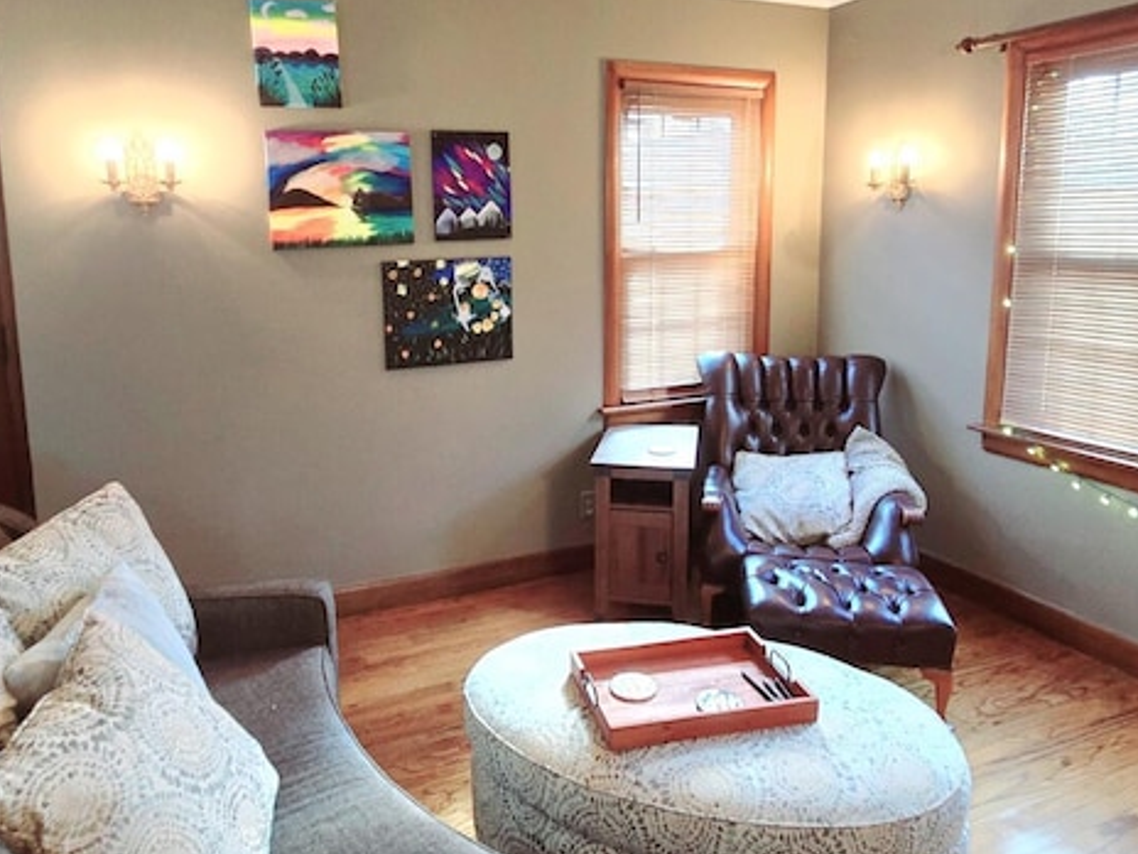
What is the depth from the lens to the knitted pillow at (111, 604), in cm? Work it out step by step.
Edges: (7, 684), (191, 643)
Real size parallel to the image plane ≈ 33.7 cm
Apparent size = √((191 - 7)² + (684 - 643)²) = 189 px
Focal length ≈ 840 px
Depth = focal length · real size / apparent size = 840 · 33.7 / 189 = 149.8 cm
